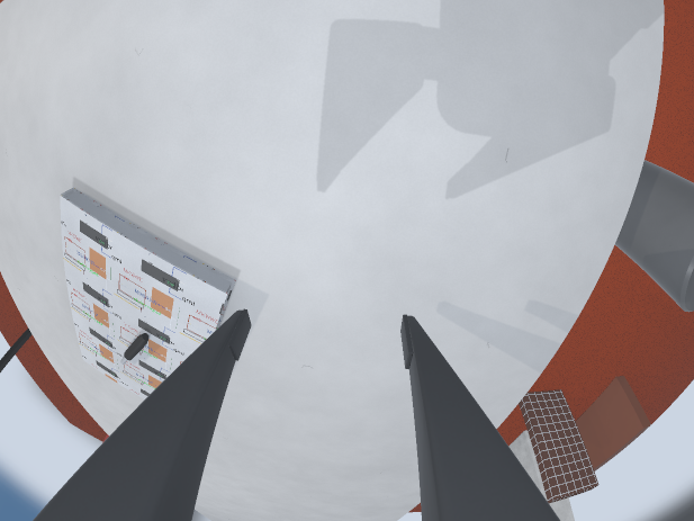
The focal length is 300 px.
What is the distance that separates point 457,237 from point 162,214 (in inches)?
5.69

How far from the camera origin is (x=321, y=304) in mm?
156

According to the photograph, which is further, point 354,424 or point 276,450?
point 276,450

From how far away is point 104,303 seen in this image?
0.512ft

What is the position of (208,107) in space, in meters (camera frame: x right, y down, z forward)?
(-0.058, -0.064, 0.108)

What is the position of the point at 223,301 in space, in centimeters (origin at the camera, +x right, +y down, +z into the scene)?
(-6.2, 2.0, 14.4)

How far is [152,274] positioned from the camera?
0.456 feet

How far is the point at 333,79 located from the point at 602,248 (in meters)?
0.161

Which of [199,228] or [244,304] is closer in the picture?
[199,228]

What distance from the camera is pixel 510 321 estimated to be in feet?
0.509

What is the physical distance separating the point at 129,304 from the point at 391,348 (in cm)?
16.2

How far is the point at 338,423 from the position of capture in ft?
0.718

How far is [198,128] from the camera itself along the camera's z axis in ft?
0.369

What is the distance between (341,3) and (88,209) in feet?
0.538

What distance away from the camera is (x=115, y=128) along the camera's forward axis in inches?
4.38

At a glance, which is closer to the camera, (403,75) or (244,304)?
(403,75)

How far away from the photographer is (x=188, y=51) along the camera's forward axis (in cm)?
9.5
